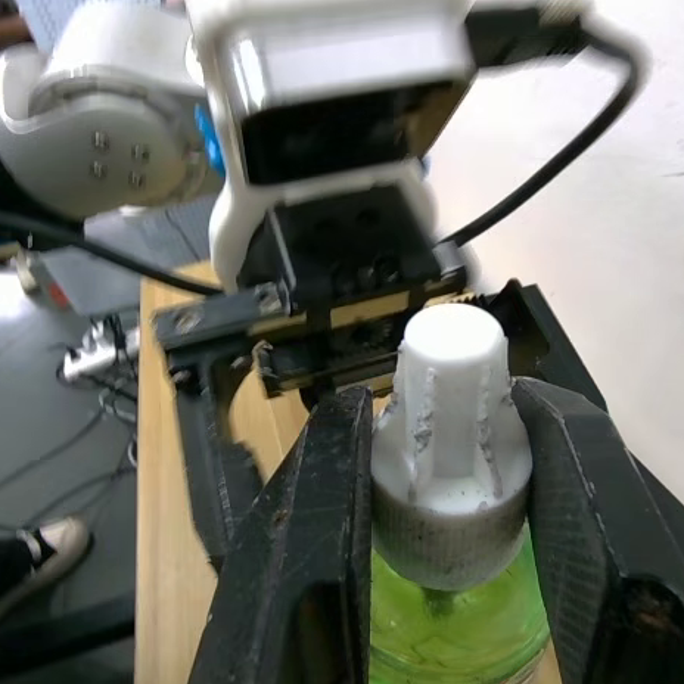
To grasp the white cap, the gripper must open about 0.023 metres.
Along its longest axis, the white cap measures 0.044 metres.
When the white cap and the bottle at (457, 608) are compared by distance to the camera, the closer is the white cap.
